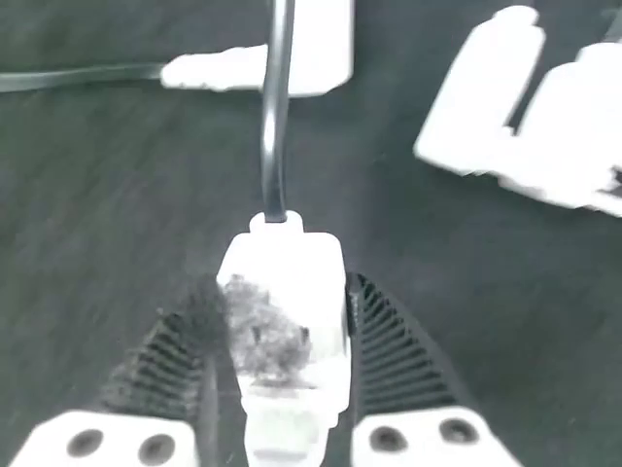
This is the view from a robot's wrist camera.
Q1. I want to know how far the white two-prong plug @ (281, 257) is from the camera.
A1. 4.6in

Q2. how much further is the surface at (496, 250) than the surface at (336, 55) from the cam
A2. 1.2in

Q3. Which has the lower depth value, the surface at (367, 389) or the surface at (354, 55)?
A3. the surface at (367, 389)

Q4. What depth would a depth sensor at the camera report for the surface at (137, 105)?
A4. 6.9in

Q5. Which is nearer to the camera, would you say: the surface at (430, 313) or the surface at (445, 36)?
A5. the surface at (445, 36)

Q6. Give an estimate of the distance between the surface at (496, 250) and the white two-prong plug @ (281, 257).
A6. 4.8in

